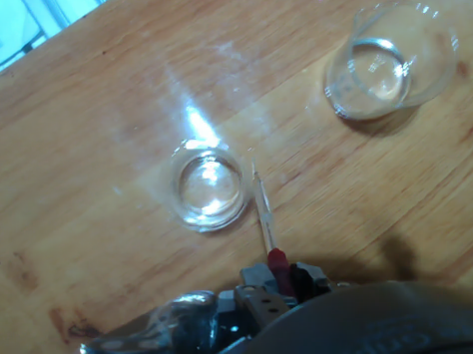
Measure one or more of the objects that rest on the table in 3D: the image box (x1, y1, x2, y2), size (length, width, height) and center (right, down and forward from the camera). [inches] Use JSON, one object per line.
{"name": "clear glass beaker", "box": [324, 2, 458, 120], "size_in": [5.3, 4.0, 3.8], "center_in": [5.7, -4.5, 15.8]}

